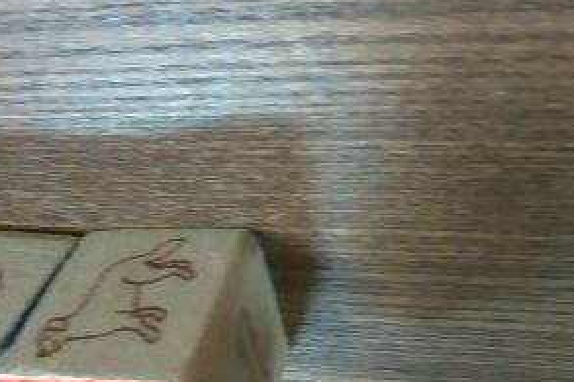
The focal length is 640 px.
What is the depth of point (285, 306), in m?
0.108
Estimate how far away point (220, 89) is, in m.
0.083
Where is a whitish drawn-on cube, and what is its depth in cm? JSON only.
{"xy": [138, 369], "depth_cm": 8.0}
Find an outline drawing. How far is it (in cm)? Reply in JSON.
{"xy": [151, 267], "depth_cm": 9.4}
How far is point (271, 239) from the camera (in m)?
0.099
